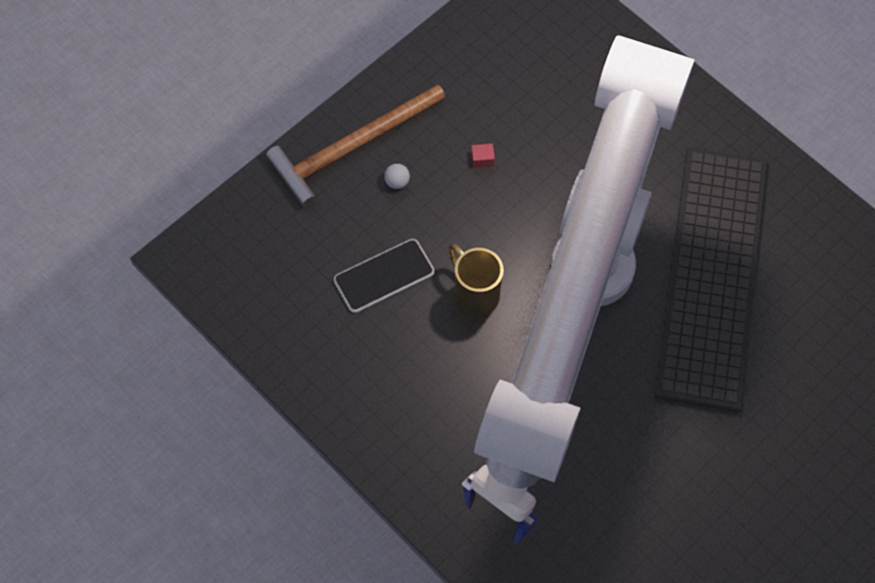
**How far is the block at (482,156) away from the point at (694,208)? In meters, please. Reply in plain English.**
0.35 metres

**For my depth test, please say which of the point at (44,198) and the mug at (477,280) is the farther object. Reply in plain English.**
It's the point at (44,198).

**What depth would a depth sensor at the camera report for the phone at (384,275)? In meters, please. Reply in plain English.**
The camera is 2.30 metres from the phone at (384,275).

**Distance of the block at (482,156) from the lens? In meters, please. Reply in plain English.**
That's 2.37 metres.

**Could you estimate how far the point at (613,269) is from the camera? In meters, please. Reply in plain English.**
Roughly 2.25 metres from the viewpoint.

